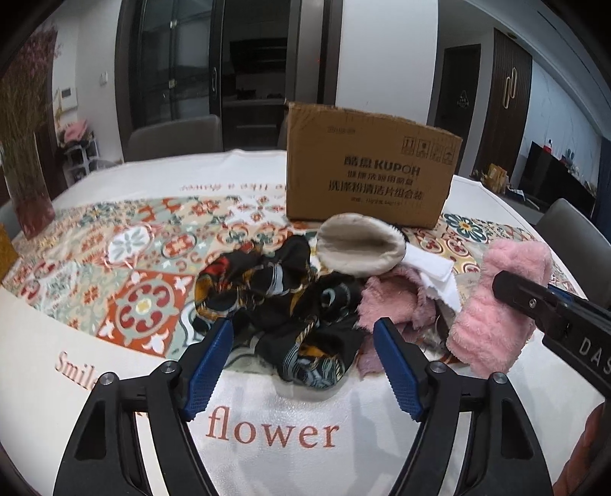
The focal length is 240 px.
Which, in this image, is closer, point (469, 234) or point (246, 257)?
point (246, 257)

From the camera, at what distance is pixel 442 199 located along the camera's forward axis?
292 mm

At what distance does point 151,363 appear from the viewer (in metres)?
0.15

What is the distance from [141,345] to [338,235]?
216mm

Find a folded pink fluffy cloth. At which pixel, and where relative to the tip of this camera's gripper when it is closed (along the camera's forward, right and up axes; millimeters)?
(497, 305), offset (-25, 120, 6)

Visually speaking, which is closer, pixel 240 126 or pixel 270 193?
pixel 270 193

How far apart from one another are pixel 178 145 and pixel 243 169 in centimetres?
32.7

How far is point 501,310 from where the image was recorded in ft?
0.34

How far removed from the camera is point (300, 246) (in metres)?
0.26

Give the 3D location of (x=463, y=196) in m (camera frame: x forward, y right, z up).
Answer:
(0.484, 0.412, 0.162)

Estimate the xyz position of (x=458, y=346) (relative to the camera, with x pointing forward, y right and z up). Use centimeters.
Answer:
(12.4, 10.4, -5.8)

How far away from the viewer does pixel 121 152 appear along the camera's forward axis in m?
1.27

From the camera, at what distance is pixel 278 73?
2.61 m

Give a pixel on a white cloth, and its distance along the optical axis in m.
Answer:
[435,275], 0.189 m

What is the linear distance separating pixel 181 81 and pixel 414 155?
5.496ft

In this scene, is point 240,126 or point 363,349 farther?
point 240,126

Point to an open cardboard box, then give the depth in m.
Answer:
(367, 172), 0.270 m

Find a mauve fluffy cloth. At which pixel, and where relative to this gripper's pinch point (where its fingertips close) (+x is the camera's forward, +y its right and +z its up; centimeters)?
[390, 301], offset (6.0, 7.5, -0.2)

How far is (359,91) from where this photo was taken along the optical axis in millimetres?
1080

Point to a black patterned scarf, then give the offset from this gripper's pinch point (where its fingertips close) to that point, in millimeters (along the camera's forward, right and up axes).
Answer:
[275, 298], offset (27, -18, 9)

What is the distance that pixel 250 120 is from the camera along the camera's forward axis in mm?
2852

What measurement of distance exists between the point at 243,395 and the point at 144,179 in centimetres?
55.6
